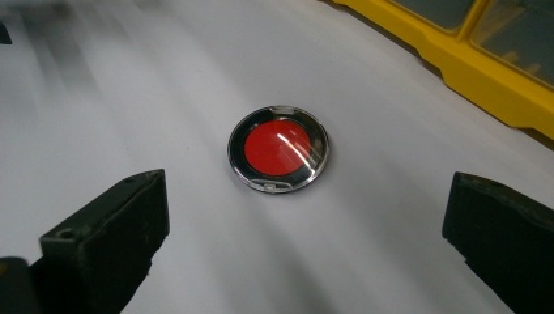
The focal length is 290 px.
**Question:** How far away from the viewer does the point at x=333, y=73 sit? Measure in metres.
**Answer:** 0.215

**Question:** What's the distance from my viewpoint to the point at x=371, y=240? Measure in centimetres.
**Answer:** 15.0

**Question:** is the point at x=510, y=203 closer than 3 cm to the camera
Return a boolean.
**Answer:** False

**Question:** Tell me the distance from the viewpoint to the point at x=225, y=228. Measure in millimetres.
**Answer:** 160

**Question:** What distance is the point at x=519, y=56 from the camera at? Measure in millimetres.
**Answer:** 167

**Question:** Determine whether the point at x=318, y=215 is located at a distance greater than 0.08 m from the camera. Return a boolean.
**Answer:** True

